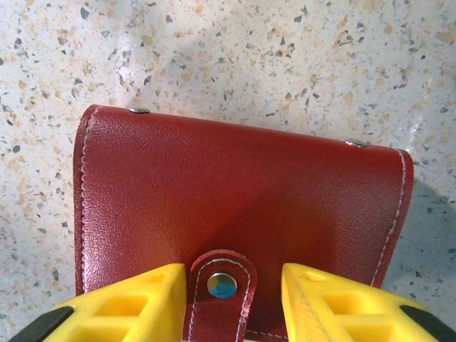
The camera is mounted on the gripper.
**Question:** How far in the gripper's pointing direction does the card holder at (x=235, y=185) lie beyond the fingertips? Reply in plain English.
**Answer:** Along the gripper's pointing direction, the card holder at (x=235, y=185) lies ahead of the fingertips by 0.3 inches.

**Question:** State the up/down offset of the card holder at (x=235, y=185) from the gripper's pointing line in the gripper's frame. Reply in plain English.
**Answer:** In the gripper frame, the vertical correction needed to align with the card holder at (x=235, y=185) is 1.2 inches up.

